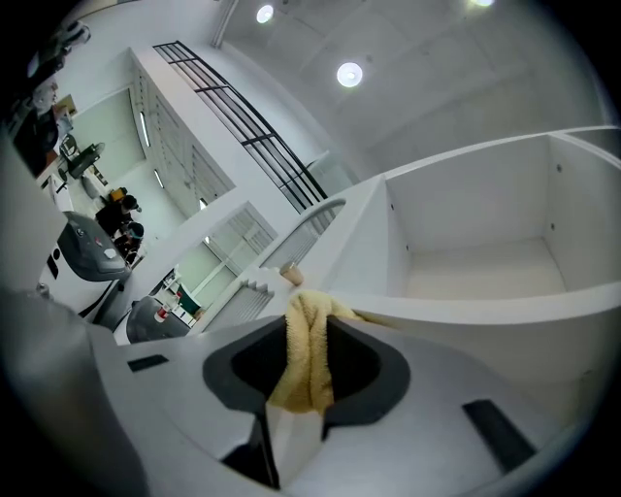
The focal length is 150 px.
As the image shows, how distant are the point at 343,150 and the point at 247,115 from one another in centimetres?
213.9

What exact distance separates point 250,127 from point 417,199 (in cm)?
284.5

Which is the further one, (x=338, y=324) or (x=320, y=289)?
(x=320, y=289)

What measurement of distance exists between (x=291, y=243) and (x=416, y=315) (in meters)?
0.281

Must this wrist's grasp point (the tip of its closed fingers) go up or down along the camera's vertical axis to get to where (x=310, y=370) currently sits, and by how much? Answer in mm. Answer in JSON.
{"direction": "down", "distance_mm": 34}

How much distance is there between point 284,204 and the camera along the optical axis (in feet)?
6.128

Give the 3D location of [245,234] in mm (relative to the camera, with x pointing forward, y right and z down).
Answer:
(2594, -1216, -186)

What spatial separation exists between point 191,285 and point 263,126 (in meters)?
6.265

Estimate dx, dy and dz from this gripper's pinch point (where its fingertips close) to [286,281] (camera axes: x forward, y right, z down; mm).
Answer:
(67, -23, -8)

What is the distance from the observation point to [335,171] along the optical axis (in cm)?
336.0

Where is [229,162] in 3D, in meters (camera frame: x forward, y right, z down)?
(1.513, -0.995, -0.999)

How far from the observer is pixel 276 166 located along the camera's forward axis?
7.123 feet

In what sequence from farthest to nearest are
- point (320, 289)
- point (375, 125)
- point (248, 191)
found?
1. point (375, 125)
2. point (248, 191)
3. point (320, 289)

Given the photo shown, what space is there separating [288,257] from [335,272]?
13.7cm

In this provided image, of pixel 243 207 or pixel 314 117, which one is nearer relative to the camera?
pixel 243 207

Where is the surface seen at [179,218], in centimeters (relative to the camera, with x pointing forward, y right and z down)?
(408.3, -465.7, -89.9)

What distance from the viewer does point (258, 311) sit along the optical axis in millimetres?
172

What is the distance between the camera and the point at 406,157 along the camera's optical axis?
256.5cm

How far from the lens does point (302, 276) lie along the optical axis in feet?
0.501

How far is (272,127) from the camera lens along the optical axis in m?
2.254

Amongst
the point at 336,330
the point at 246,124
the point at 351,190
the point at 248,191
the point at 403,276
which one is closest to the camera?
the point at 336,330

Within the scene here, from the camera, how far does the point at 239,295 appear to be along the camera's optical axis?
0.873ft

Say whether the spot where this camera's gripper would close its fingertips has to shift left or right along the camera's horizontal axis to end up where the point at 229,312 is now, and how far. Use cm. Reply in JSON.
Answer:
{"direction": "left", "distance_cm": 14.2}

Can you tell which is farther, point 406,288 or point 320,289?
point 406,288

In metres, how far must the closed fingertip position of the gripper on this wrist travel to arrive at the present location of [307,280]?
0.046

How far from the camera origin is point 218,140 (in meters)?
1.455

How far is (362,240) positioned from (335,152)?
11.732 feet
